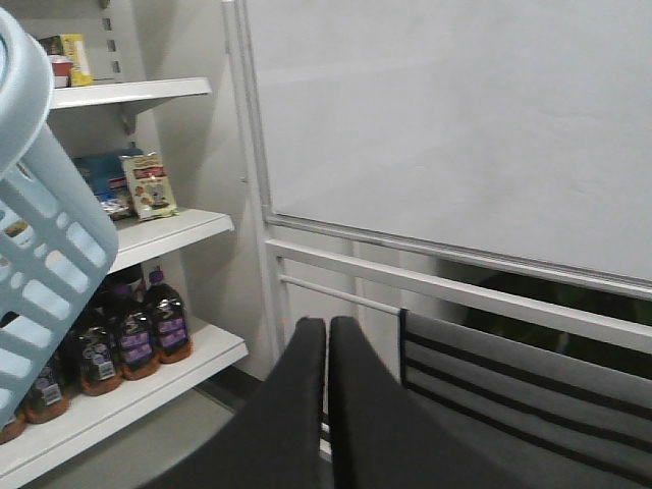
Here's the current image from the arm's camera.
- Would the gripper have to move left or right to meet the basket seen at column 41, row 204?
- It's left for the basket seen at column 41, row 204.
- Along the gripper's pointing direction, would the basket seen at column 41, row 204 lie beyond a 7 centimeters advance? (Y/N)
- Y
